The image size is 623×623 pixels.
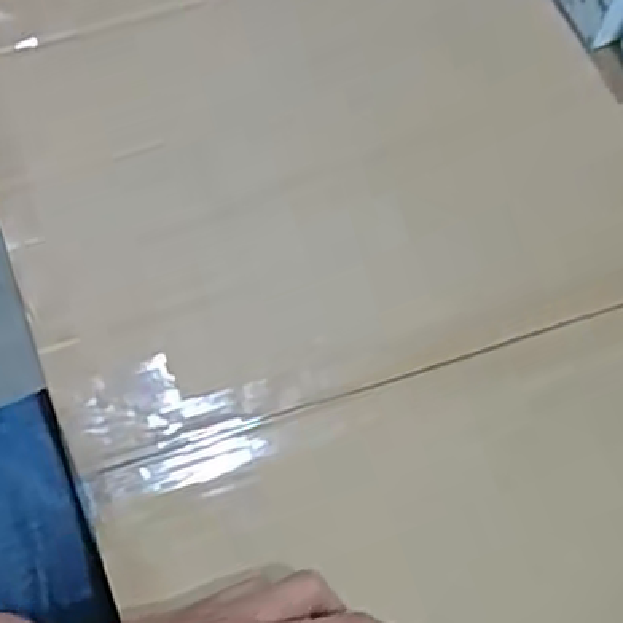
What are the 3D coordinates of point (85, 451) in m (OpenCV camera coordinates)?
(-0.115, 0.072, 0.515)

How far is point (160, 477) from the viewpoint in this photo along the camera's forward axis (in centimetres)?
51.5

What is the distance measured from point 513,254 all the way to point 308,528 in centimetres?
20.0

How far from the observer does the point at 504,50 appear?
695mm

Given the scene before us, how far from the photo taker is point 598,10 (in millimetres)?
647

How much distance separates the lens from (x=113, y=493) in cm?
50.4

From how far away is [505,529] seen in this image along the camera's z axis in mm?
614

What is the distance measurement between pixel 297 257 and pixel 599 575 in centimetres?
26.0

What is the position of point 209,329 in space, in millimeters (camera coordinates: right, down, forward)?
(-57, 11, 573)

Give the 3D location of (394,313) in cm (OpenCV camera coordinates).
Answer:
(4.6, 0.2, 57.7)

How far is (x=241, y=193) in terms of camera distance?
0.599 m

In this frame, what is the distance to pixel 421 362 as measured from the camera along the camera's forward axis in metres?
0.552

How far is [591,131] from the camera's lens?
25.67 inches

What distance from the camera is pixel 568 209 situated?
24.56 inches

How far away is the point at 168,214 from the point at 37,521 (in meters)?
0.188

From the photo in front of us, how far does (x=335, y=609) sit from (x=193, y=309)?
0.206 meters
